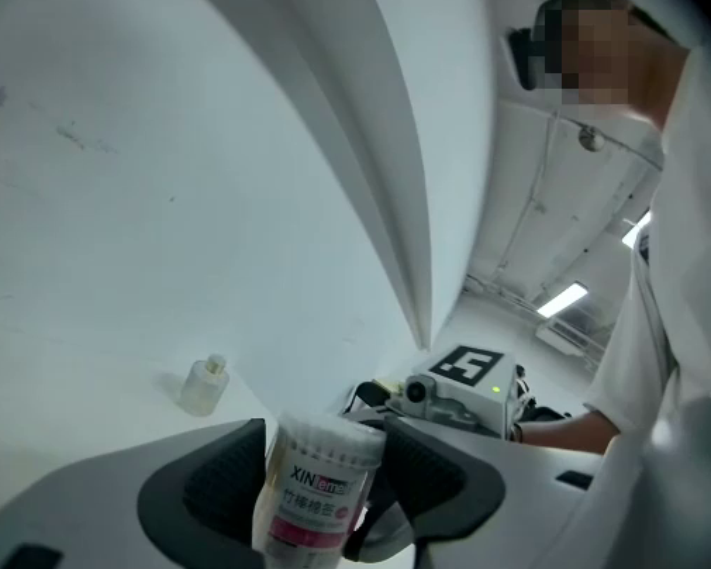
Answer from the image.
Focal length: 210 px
Of the spot at pixel x=385, y=245 and the cotton swab container located at x=317, y=507, which lies nearer to the camera? -> The cotton swab container located at x=317, y=507
Could you estimate how far the spot at pixel x=240, y=354 is from the camera? Report lengths in millimetres. -> About 468 millimetres
Is it the spot at pixel x=459, y=362 or the spot at pixel x=403, y=197 that's farther from the camera? -> The spot at pixel x=403, y=197
Depth check: which is nearer the camera, the spot at pixel x=240, y=133 or the spot at pixel x=337, y=342? -> The spot at pixel x=240, y=133
